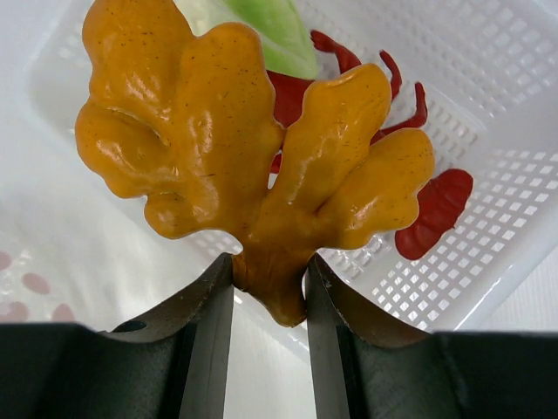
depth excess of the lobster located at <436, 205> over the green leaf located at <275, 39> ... 5.9 centimeters
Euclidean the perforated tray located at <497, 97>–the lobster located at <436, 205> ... 10.0 centimeters
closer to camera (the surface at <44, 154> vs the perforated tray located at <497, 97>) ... the perforated tray located at <497, 97>
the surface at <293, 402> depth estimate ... 33.6 centimeters
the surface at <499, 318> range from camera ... 31.0 centimeters
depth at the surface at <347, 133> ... 11.1 centimeters
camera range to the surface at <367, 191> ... 11.8 centimeters
